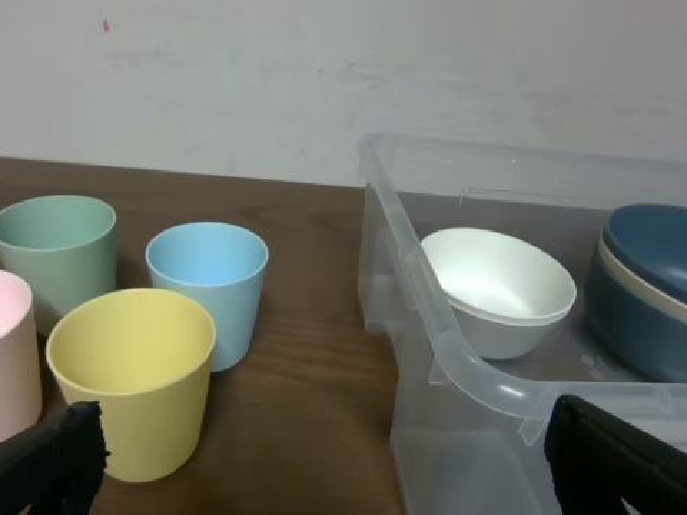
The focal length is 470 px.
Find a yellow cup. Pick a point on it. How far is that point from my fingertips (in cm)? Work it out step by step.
Where the fingertips would meet: pixel (311, 423), depth: about 9.5 cm
Yellow cup: pixel (130, 345), depth: about 26.8 cm
Ahead = object depth - fingertip depth = 26.8 - 9.5 = 17.3 cm
Right of the fingertips: about -10.6 cm
Down from the fingertips: about 1.6 cm
Straight-line distance = sqrt(ahead^2 + right^2 + down^2) = sqrt(17.3^2 + (-10.6)^2 + 1.6^2) = 20.4 cm
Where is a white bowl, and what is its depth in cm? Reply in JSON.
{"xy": [508, 286], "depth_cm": 39.2}
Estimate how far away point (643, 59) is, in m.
0.532
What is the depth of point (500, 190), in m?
0.397
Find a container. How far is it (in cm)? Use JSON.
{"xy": [540, 195], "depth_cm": 40.0}
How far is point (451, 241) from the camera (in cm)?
40.0
